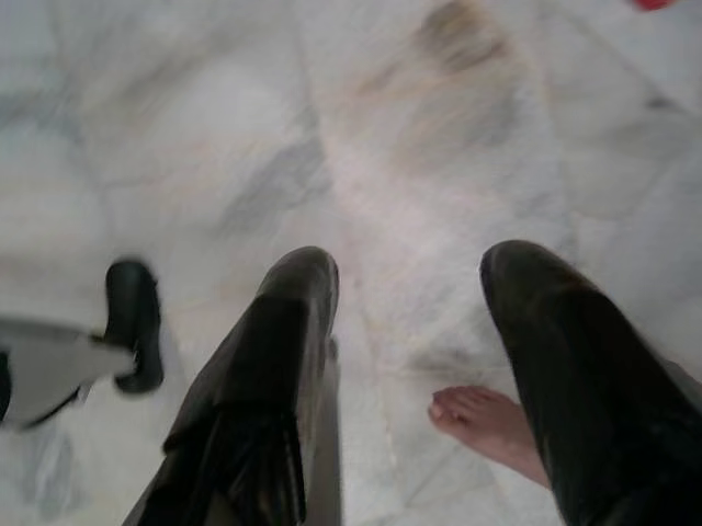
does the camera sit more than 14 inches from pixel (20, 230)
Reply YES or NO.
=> YES.
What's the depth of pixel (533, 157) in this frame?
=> Roughly 24.4 inches.
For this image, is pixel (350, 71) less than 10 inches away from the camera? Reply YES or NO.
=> NO.
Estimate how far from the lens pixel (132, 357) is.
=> Roughly 22.9 inches.
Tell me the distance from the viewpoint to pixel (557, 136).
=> Roughly 24.3 inches.
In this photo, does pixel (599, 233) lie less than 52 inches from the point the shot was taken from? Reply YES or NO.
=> YES.
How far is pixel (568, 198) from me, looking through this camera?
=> Roughly 24.7 inches.
